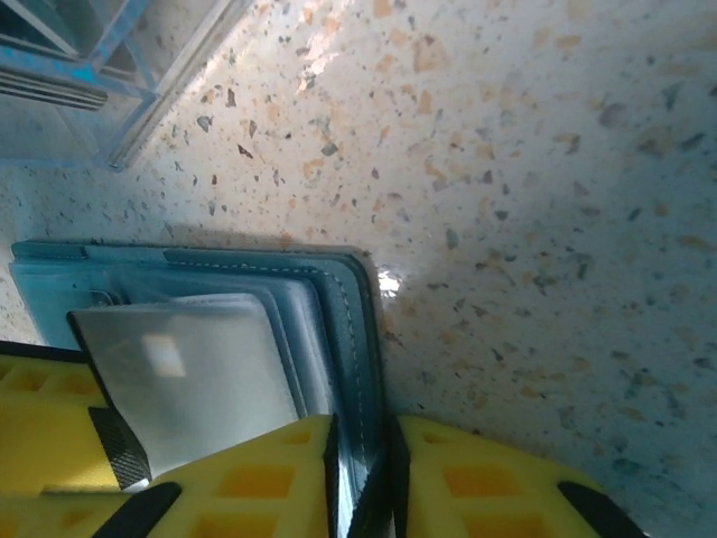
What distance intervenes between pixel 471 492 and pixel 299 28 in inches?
3.13

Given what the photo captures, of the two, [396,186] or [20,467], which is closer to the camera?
[396,186]

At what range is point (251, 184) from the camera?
8.9 centimetres

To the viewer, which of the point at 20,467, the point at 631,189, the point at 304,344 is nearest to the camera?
the point at 631,189

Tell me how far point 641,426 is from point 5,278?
9.32 inches

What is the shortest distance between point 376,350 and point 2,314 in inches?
8.63

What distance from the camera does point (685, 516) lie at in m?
0.065

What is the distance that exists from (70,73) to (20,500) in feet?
0.281

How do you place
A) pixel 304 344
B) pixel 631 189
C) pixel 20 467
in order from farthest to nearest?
1. pixel 20 467
2. pixel 304 344
3. pixel 631 189

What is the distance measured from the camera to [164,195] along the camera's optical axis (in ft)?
0.350

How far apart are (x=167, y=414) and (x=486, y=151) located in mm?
96

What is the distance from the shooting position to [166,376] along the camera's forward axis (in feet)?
0.334

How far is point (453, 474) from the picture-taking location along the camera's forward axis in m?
0.069

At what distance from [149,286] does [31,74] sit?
55 millimetres

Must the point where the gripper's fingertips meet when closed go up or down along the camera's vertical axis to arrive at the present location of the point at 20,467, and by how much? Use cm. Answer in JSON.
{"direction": "down", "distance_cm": 1.7}

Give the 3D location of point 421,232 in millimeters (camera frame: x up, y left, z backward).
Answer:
(7, -10, -72)

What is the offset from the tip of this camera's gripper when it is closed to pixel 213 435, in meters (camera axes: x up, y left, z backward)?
(-0.005, 0.037, -0.013)

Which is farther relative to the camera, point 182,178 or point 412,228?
point 182,178

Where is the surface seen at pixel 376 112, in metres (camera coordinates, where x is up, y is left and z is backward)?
(0.025, -0.003, -0.069)

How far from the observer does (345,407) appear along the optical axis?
93 millimetres

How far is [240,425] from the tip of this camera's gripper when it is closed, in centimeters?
3.0

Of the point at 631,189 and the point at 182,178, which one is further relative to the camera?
the point at 182,178

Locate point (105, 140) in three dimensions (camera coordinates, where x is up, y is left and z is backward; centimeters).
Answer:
(3.4, 6.5, -11.1)

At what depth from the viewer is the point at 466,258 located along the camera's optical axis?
7.0 centimetres

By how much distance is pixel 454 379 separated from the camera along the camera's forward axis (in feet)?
0.260

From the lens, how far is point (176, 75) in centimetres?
9.0

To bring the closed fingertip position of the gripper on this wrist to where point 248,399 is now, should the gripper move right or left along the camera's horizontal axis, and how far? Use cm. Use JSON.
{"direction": "left", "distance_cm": 2.6}
